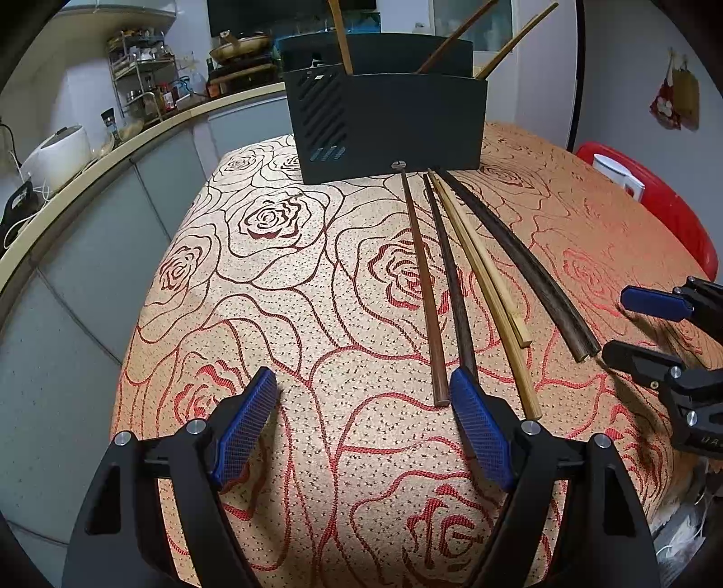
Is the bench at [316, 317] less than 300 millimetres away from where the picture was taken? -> yep
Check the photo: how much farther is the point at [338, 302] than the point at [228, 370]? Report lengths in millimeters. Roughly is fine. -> The point at [338, 302] sits 27 millimetres further back.
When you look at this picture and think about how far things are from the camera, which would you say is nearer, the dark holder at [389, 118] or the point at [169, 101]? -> The dark holder at [389, 118].
